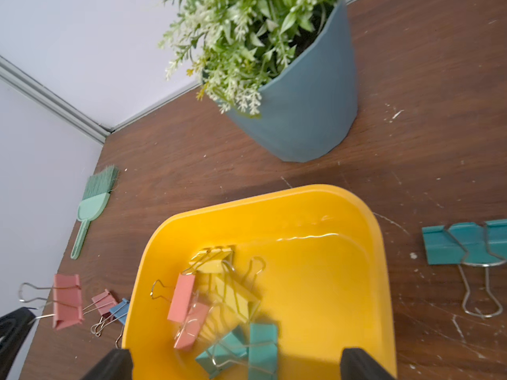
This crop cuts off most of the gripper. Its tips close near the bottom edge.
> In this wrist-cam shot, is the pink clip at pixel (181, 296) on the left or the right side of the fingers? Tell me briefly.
Left, no doubt.
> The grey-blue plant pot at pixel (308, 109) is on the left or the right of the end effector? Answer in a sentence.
Pretty sure it's right.
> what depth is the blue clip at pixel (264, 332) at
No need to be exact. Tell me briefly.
24cm, roughly.
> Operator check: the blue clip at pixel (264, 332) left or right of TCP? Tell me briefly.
Should be right.
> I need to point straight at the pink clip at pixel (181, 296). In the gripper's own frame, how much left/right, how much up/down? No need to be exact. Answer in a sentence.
Move 5cm left and 13cm down.
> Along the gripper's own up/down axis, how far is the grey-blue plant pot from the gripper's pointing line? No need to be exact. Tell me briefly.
Around 6cm up, I think.
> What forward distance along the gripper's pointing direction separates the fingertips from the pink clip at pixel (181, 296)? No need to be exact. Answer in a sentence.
That'd be 18cm.
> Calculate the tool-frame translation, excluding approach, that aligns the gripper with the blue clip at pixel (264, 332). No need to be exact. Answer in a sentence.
The gripper should go 3cm right and 11cm down.
